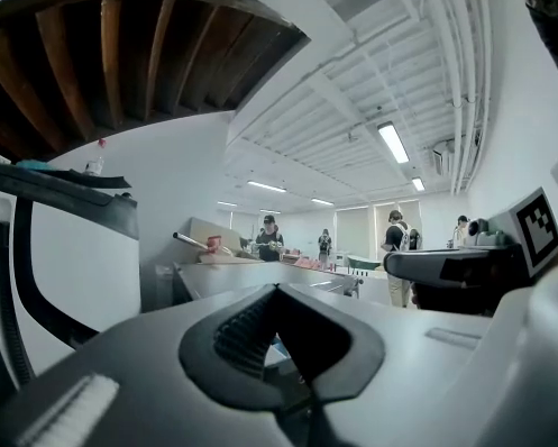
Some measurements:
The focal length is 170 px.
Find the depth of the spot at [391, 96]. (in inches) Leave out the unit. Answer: 49.8
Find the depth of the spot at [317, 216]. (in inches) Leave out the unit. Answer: 200.0
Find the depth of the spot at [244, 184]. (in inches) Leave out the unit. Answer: 168.0
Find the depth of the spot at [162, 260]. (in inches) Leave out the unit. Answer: 54.9
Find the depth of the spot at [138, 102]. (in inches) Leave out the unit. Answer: 35.0
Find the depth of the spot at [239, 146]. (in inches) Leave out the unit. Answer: 100.5
